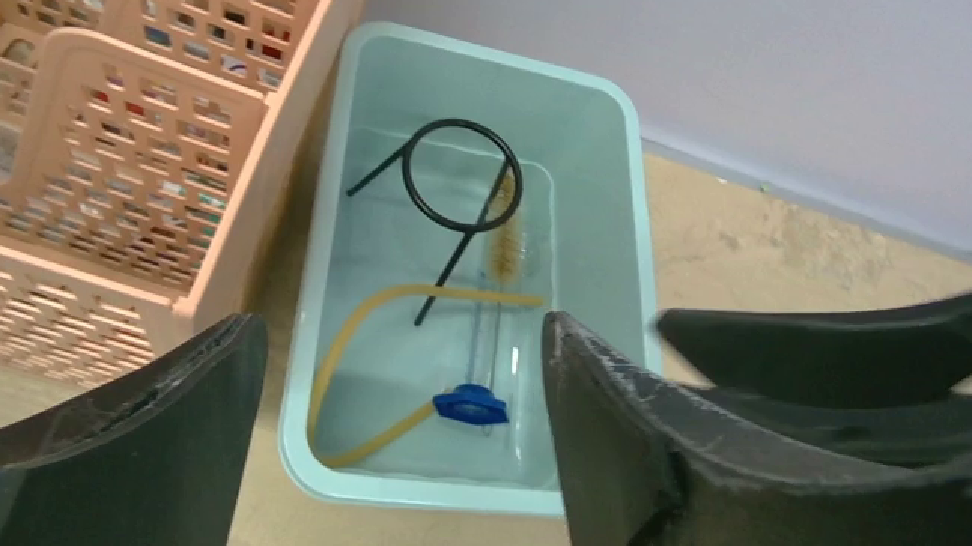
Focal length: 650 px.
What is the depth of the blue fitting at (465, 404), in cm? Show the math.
Actual size ≈ 5.3 cm
Opposite edges: (434, 404), (506, 404)
Size in the image = 506 - 434 = 72 px
Depth = focal length * actual size / size in the image = 650 * 5.3 / 72 = 47.8 cm
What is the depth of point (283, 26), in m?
0.314
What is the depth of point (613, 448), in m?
0.092
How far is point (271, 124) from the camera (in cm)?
22.5
